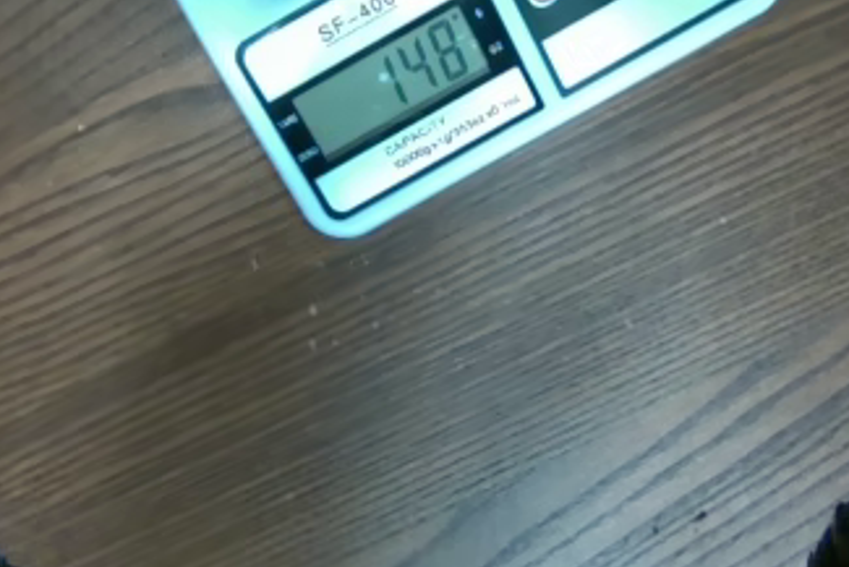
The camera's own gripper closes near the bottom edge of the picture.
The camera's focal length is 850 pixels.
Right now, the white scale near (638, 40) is 18.2 cm from the gripper tips.
